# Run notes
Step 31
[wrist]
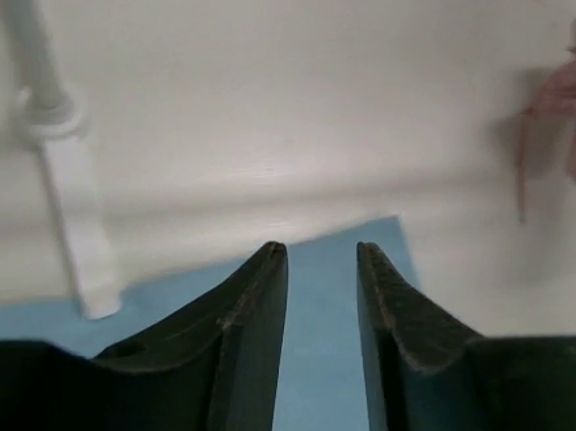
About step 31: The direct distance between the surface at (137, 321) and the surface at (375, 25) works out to 41.6 cm.
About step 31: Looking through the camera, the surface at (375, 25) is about 59.5 cm away.
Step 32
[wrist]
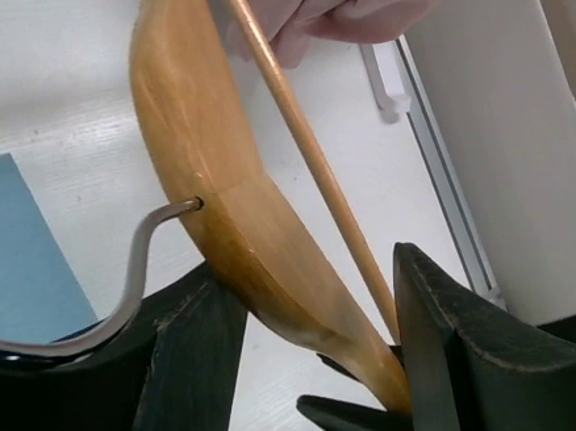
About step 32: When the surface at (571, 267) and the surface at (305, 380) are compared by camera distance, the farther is the surface at (571, 267).
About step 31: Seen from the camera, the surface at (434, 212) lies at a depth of 55.3 cm.
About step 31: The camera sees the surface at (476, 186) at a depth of 57.4 cm.
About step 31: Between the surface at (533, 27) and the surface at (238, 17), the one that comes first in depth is the surface at (238, 17).
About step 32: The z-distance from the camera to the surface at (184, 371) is 9.0 cm.
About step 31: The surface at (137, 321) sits 44.8 cm from the camera.
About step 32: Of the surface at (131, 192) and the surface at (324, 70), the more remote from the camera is the surface at (324, 70).
